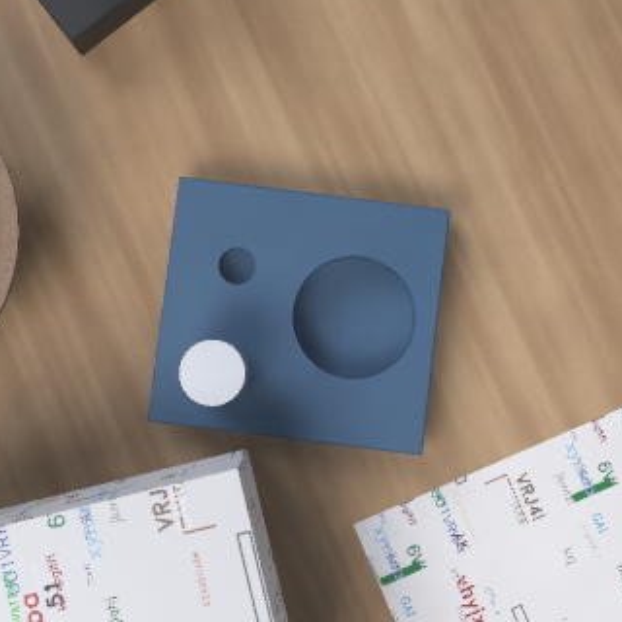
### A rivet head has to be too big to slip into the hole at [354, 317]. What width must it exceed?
around 1.2 inches

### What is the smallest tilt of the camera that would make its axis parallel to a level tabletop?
around 88°

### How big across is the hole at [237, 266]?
around 0.4 inches

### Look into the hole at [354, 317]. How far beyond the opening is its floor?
around 0.4 inches

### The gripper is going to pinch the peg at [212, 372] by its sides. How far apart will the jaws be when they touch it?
around 0.6 inches

